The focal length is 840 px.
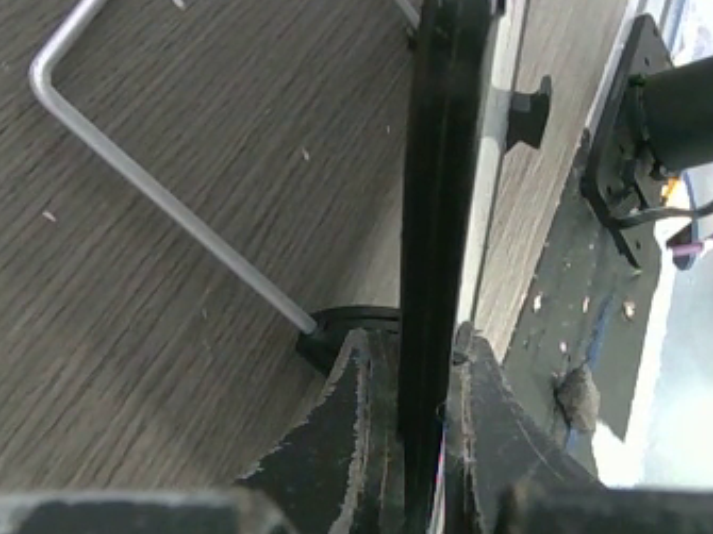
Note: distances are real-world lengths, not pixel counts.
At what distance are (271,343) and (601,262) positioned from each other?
0.808 ft

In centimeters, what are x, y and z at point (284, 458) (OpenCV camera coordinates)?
(-0.8, 2.0, 9.1)

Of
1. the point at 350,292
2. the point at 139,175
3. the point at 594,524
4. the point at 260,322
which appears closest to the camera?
the point at 594,524

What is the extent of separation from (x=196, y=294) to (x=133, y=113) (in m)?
0.05

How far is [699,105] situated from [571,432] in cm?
21.5

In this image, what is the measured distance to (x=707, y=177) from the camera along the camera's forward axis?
627mm

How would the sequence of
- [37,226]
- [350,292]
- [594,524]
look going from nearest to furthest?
[594,524]
[37,226]
[350,292]

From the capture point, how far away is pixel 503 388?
0.11 meters

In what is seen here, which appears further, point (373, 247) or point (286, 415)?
point (373, 247)

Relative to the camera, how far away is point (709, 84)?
46.0 cm

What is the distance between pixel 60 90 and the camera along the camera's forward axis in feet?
0.69

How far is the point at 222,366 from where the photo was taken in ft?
0.77

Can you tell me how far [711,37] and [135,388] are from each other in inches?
26.20

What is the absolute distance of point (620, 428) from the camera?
421 mm

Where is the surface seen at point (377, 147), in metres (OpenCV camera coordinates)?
(0.008, -0.044, 0.306)

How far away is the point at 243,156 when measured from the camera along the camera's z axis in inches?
9.99

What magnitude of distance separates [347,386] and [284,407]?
0.455 feet

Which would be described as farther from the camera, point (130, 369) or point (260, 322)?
point (260, 322)

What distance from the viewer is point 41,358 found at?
196mm

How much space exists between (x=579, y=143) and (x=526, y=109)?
10.5cm

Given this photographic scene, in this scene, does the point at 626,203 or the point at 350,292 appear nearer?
the point at 350,292

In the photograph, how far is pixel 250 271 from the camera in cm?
24.5

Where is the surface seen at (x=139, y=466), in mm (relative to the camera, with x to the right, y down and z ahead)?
(-52, 49, 210)
